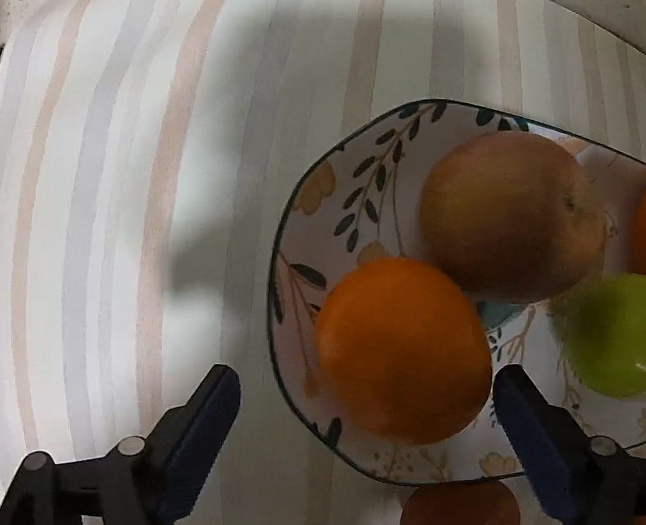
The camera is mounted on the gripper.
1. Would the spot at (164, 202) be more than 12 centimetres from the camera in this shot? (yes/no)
yes
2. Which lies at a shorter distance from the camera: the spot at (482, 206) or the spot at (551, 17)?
the spot at (482, 206)
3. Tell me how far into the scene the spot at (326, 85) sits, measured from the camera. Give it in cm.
roughly 16.0 centimetres
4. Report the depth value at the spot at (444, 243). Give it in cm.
roughly 11.2 centimetres
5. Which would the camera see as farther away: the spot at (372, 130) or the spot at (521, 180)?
the spot at (372, 130)
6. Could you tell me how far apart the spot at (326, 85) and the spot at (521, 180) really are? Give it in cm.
roughly 10.4 centimetres
